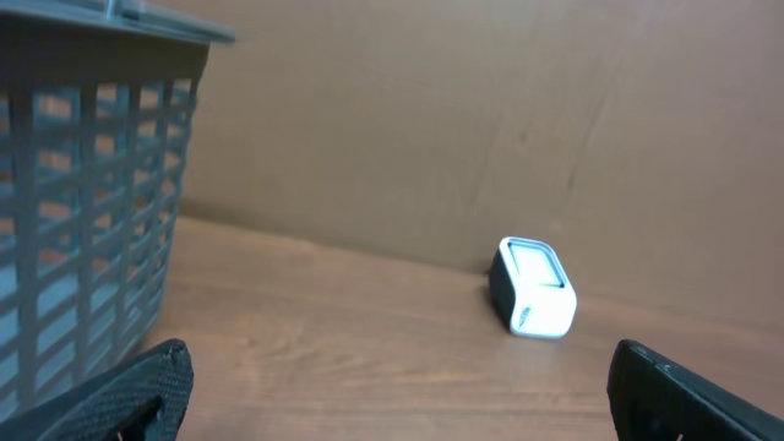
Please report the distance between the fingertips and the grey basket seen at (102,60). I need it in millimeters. 180
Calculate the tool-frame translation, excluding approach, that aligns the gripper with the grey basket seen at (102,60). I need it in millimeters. 127 left, 60 up
